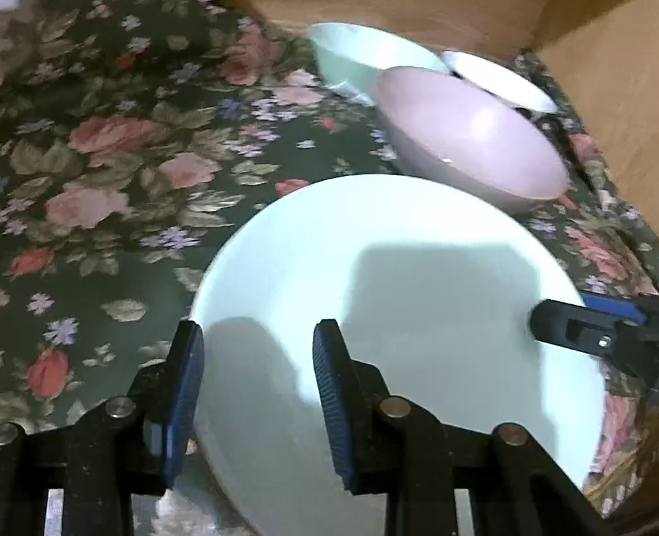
[request] What's the z-distance of the point at <186, 259> from the camera?
[reply] 0.184 m.
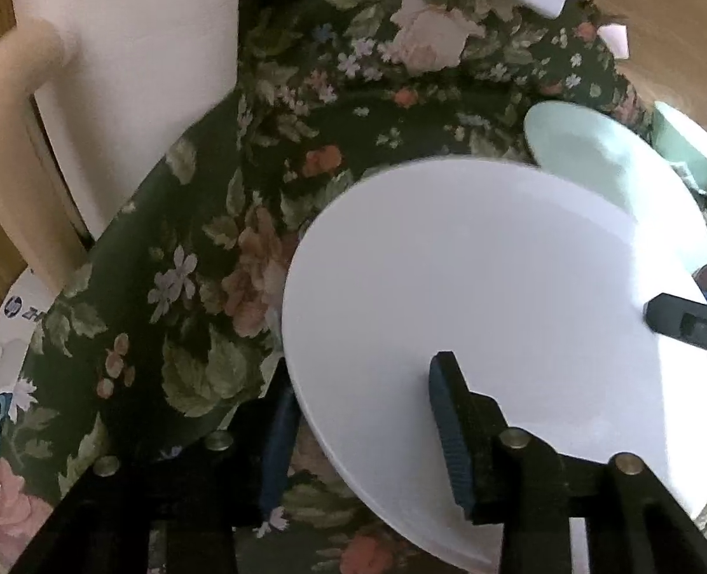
[request] What's the z-distance of the point at <203, 269> from the camera?
[reply] 0.134 m.
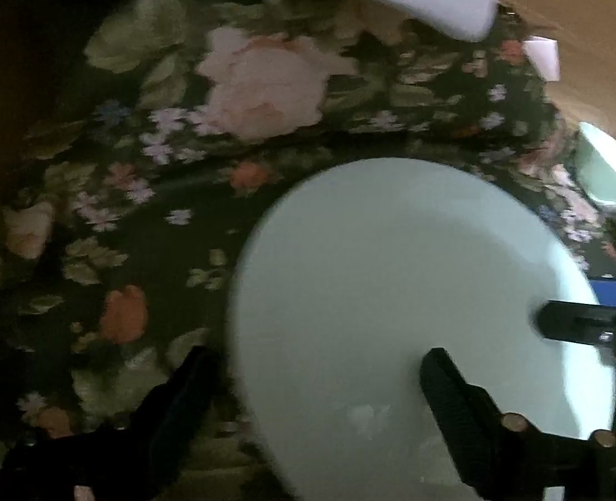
[request] What's the z-distance of the point at <429, 220> from the camera?
[reply] 0.149 m.
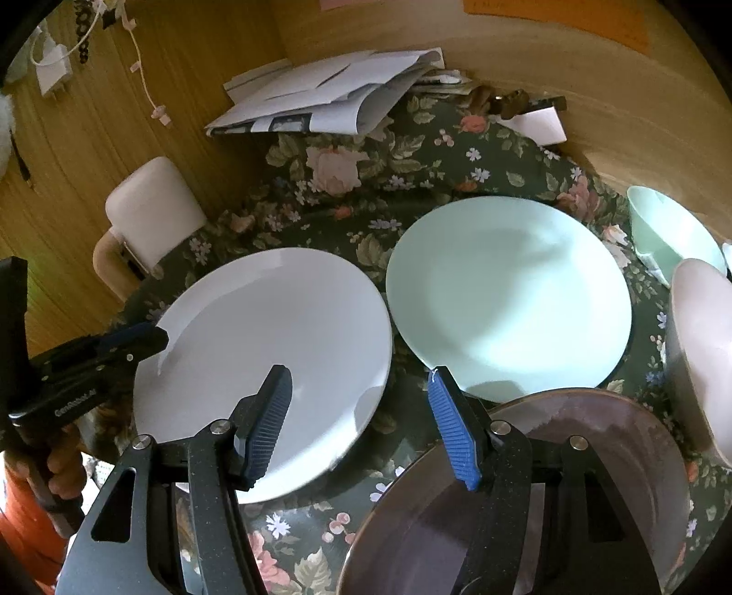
[request] What's the z-distance of the point at <229, 280> from the camera?
[reply] 0.227 m.
